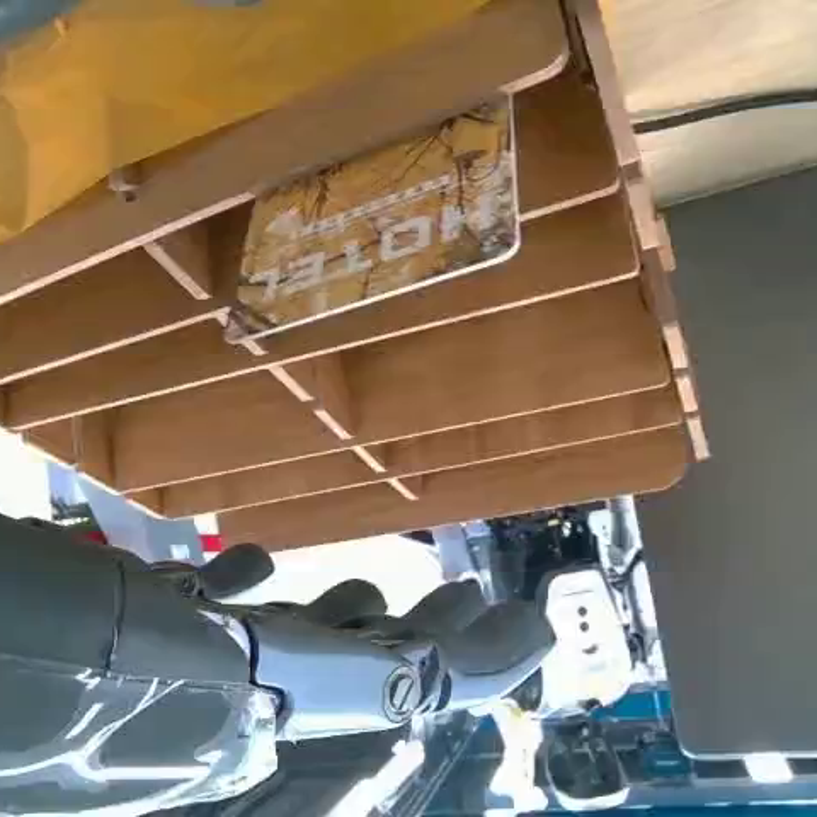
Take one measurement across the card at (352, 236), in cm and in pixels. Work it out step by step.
Actual span ≈ 5.3 cm
Opposite edges: (237, 284), (514, 171)
Span in the image = √((514 − 237)² + (284 − 171)²) = 299 px
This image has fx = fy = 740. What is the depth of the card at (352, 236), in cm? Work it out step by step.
Distance = focal length × actual span ÷ span in the image = 740 × 5.3 ÷ 299 = 13.1 cm
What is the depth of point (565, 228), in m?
0.175
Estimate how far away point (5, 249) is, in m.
0.187
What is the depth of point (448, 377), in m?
0.234
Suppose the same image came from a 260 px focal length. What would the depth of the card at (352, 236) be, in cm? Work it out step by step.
Distance = focal length × actual span ÷ span in the image = 260 × 5.3 ÷ 299 = 4.6 cm
